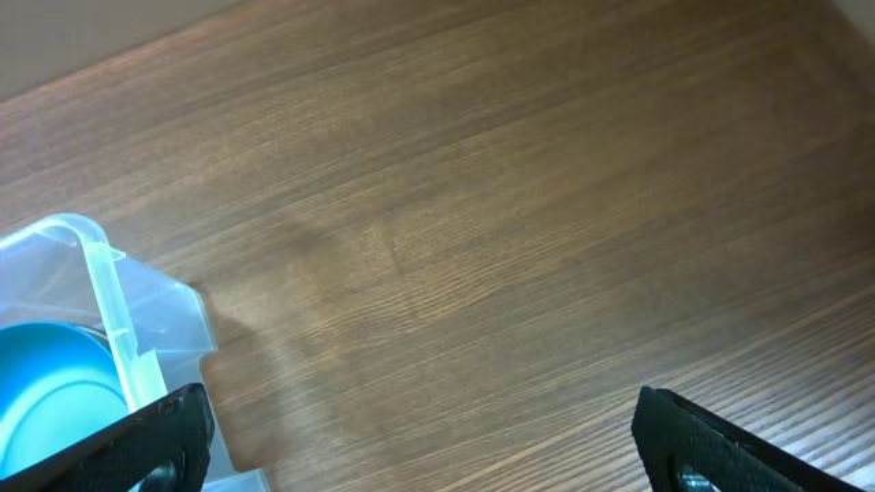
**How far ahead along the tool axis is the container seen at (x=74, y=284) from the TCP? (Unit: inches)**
8 inches.

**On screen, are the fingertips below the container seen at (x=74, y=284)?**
Yep.

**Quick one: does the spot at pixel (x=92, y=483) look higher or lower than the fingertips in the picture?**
Lower.

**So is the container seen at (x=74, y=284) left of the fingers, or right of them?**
Left.

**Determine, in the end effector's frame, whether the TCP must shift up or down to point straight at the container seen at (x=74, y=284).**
Down.

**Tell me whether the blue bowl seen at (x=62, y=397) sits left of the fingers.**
Yep.

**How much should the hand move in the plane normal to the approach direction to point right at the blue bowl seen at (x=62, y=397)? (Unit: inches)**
Left 11 inches; down 7 inches.

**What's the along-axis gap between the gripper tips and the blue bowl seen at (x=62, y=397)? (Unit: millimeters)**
185 millimeters.

